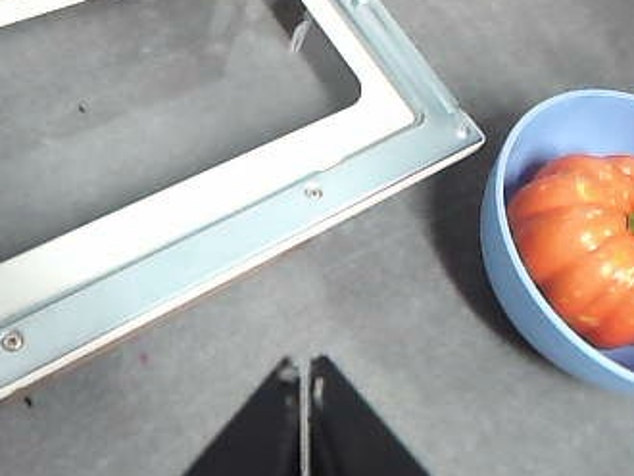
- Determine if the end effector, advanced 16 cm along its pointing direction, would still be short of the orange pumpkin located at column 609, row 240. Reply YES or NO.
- YES.
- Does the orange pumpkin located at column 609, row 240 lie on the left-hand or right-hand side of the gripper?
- Right.
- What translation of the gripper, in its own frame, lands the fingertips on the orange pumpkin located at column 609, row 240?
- 11.8 cm right, 7.3 cm down and 20.8 cm forward.
